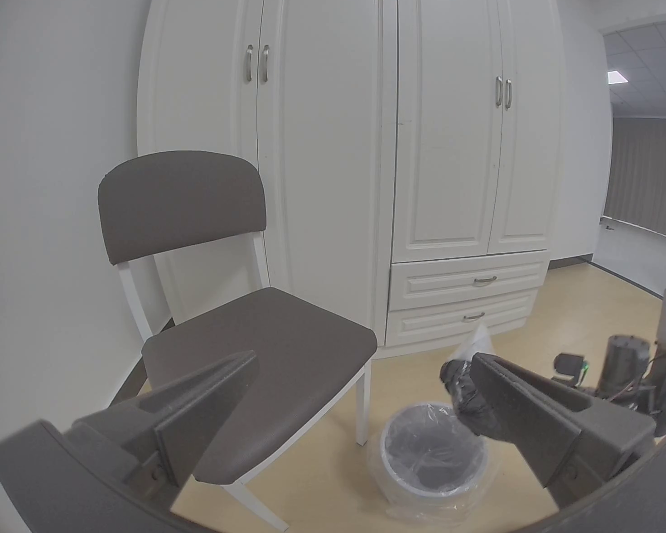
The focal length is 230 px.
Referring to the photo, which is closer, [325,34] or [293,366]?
[293,366]

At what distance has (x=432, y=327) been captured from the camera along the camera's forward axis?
90.4 cm

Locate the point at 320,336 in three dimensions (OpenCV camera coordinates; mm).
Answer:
(-25, 138, 465)

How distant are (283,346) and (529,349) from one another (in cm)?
111.9

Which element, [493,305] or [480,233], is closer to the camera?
[480,233]

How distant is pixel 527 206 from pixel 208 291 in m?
1.228

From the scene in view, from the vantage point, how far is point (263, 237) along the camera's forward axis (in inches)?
27.56

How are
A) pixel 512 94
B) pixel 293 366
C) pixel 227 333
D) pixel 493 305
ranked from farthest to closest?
pixel 493 305 → pixel 512 94 → pixel 227 333 → pixel 293 366

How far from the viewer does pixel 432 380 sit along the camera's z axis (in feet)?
2.685

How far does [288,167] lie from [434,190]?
1.498ft

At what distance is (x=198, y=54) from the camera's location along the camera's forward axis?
0.462 metres

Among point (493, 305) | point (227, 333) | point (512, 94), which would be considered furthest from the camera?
point (493, 305)

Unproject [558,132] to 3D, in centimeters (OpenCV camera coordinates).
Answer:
(91.4, -53.1, 59.5)

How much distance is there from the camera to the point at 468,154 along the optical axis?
24.98 inches

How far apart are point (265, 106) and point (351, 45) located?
0.300m

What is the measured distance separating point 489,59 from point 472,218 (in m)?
0.574

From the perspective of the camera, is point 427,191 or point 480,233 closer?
point 427,191

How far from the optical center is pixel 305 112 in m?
0.564

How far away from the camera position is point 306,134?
0.589 m

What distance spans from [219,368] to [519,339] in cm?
131.5

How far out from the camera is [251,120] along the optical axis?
0.561 m

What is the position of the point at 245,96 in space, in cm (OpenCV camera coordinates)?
(-25.4, -45.4, 53.1)

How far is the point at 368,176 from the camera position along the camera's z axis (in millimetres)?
648
